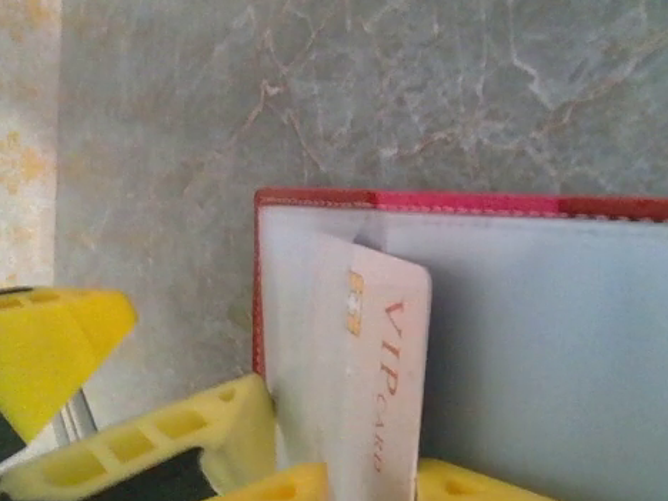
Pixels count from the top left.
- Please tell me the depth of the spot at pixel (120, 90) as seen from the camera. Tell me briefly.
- Its depth is about 330 millimetres.
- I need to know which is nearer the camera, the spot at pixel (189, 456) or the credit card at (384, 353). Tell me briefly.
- That's the credit card at (384, 353).
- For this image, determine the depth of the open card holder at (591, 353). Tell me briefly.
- 71 millimetres, roughly.
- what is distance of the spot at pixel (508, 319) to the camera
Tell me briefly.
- Approximately 82 millimetres.
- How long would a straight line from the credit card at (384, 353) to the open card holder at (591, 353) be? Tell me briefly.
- ~32 millimetres
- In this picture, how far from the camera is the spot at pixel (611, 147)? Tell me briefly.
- Around 78 millimetres.
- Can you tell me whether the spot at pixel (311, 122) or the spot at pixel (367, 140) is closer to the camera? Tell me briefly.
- The spot at pixel (367, 140), it seems.
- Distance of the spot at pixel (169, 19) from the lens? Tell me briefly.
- Looks like 254 millimetres.
